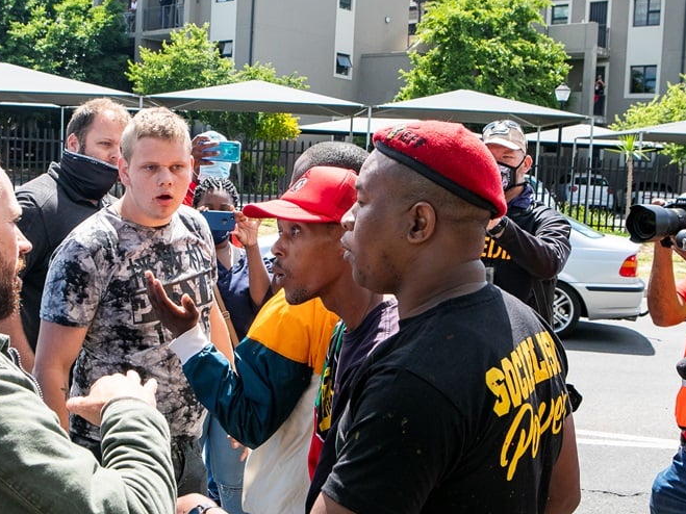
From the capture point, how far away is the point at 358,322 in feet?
7.89

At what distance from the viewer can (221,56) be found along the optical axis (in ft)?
127

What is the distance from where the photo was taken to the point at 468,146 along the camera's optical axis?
1.87 metres

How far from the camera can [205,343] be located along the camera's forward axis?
8.59 ft

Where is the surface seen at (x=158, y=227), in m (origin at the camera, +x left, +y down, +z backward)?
(0.74, -0.12, -3.33)

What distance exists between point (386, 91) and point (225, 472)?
4095 centimetres

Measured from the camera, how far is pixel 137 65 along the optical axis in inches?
1496

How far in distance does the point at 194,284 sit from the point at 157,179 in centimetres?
46

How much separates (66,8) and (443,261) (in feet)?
142

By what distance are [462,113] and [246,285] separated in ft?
35.1

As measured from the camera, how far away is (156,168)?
3308 millimetres

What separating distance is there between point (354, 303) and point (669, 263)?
4.89 ft

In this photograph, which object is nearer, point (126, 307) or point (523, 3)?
point (126, 307)

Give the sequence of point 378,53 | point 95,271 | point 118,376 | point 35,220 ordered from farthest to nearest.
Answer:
point 378,53, point 35,220, point 95,271, point 118,376

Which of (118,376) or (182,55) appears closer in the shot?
(118,376)

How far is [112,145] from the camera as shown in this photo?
4140mm

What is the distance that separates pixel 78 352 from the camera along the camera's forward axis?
10.2ft

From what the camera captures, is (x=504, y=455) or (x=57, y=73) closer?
(x=504, y=455)

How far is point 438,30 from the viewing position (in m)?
36.9

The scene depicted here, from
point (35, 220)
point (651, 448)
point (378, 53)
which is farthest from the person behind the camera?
point (378, 53)

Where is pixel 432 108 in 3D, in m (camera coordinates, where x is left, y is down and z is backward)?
(-1.52, -2.53, -14.53)

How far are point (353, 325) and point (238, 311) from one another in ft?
7.10

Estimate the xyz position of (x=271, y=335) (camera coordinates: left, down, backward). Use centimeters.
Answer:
(23, 25, -268)
